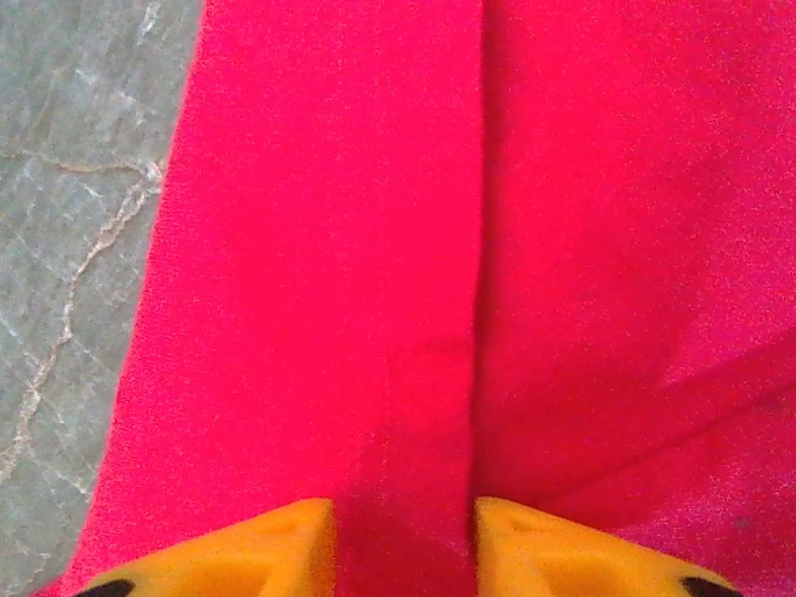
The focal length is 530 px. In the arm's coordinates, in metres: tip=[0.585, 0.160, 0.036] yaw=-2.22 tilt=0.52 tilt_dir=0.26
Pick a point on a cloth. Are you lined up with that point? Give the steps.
Cloth: pixel (525, 271)
Spot straight below the gripper: (406, 519)
Gap right in the image ≈ 0.018 m
Gap up in the image ≈ 0.044 m
Image right, in the arm's axes = (cos(yaw), sin(yaw)) = (cos(-2.22), sin(-2.22)) = (-0.605, -0.797)
Image up, in the arm's axes = (-sin(yaw), cos(yaw)) = (0.797, -0.605)
Move = gap right × image right + gap up × image up = 0.018 × (-0.605, -0.797) + 0.044 × (0.797, -0.605) = (0.024, -0.041) m
New position = tip + move = (0.585, 0.160) + (0.024, -0.041) = (0.609, 0.119) m
Distance to move = √(0.024² + (-0.041)²) = 0.048 m
Lined up (within 0.02 m)? 0.048 ≥ 0.02, so no
